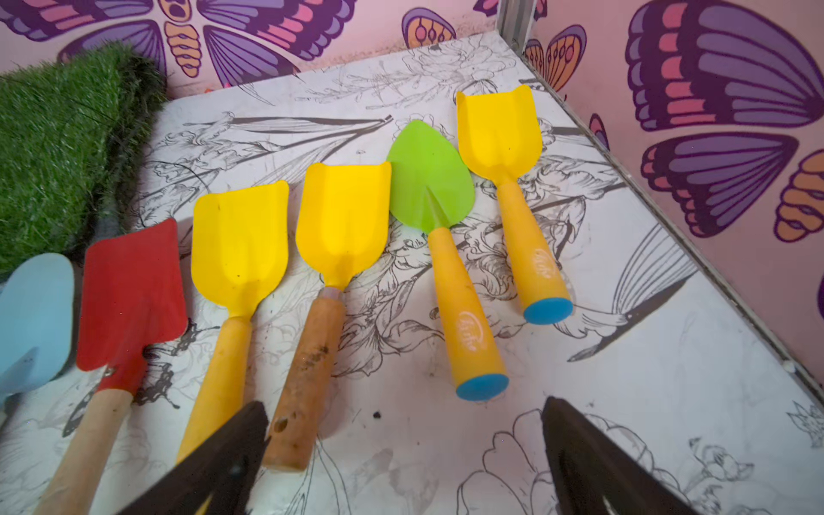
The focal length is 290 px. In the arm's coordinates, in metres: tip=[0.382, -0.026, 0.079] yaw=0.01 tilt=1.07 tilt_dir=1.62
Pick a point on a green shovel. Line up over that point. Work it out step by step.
Green shovel: pixel (429, 178)
Where the gripper would land: (415, 437)
Offset right in the picture ≈ 0.014 m
Offset up in the picture ≈ 0.170 m
Picture right, in the arm's axes = (cos(yaw), sin(yaw)) = (cos(0.01), sin(0.01)) = (1.000, 0.010)
Picture up, in the arm's axes = (-sin(yaw), cos(yaw)) = (-0.010, 1.000)
Move = offset right · picture right + offset up · picture up = 0.014 · (1.000, 0.010) + 0.170 · (-0.010, 1.000) = (0.012, 0.170) m
Target = tip + move = (0.382, -0.026) + (0.012, 0.170) = (0.394, 0.144) m
Distance to move = √(0.012² + 0.170²) = 0.170 m
Lined up before the move (within 0.02 m)? 0.170 ≥ 0.02, so no
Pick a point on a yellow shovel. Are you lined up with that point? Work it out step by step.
Yellow shovel: pixel (498, 129)
Where the gripper would land: (415, 437)
Offset right in the picture ≈ 0.076 m
Offset up in the picture ≈ 0.214 m
Picture right, in the arm's axes = (cos(yaw), sin(yaw)) = (cos(0.01), sin(0.01)) = (1.000, 0.010)
Picture up, in the arm's axes = (-sin(yaw), cos(yaw)) = (-0.010, 1.000)
Move = offset right · picture right + offset up · picture up = 0.076 · (1.000, 0.010) + 0.214 · (-0.010, 1.000) = (0.074, 0.215) m
Target = tip + move = (0.382, -0.026) + (0.074, 0.215) = (0.456, 0.189) m
Distance to move = √(0.074² + 0.215²) = 0.227 m
Lined up (within 0.02 m)? 0.227 ≥ 0.02, so no
